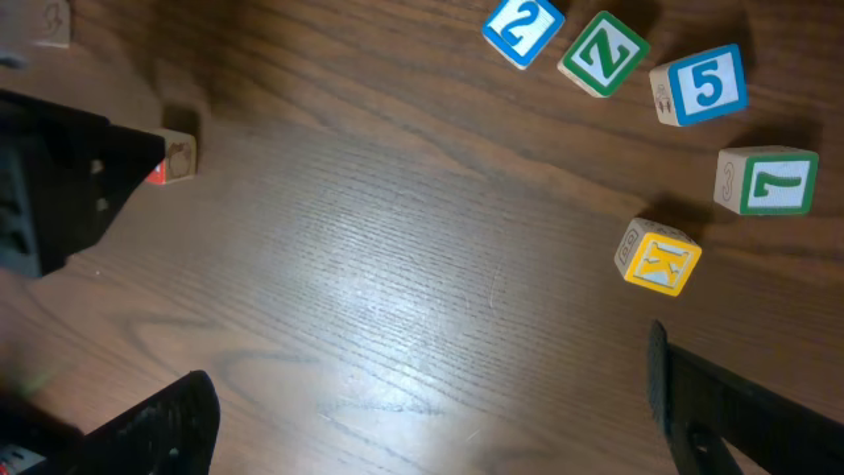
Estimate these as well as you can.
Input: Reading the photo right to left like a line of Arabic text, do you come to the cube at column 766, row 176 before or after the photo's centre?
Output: Before.
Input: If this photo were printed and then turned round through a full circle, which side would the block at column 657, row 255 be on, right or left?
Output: Right.
